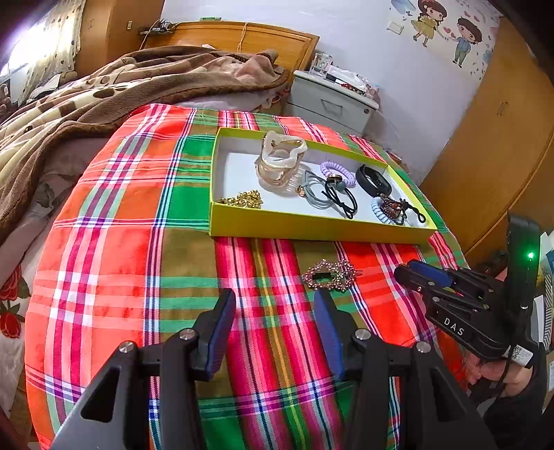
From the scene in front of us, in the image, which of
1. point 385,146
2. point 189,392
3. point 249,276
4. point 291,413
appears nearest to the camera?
point 189,392

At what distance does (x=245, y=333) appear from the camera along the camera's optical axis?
0.128 m

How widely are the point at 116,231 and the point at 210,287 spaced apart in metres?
0.093

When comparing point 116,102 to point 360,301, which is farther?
point 116,102

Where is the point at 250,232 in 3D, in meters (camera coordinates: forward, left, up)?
(0.169, 0.018, 0.005)

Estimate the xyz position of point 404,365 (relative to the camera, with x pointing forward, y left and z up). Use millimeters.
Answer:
(60, -51, -49)

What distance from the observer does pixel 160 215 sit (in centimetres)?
16.4

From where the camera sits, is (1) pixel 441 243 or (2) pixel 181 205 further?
(1) pixel 441 243

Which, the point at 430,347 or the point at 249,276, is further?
the point at 249,276

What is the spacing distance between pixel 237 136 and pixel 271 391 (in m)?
0.266

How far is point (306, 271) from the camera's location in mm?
172

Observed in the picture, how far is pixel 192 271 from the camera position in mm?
144

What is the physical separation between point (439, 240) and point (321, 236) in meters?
0.251

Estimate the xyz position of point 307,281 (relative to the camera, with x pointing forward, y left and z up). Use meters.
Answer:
(0.166, -0.027, -0.035)

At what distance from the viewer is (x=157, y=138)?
9.40 inches

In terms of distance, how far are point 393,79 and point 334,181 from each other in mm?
1297

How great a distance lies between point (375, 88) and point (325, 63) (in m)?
0.374

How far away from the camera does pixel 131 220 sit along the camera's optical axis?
152 mm

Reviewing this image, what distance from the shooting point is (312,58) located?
911mm

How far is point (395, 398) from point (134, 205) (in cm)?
27.6

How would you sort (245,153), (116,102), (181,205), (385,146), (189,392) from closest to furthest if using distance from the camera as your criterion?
1. (189,392)
2. (181,205)
3. (245,153)
4. (116,102)
5. (385,146)

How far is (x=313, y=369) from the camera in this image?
121mm

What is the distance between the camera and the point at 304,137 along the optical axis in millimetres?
329
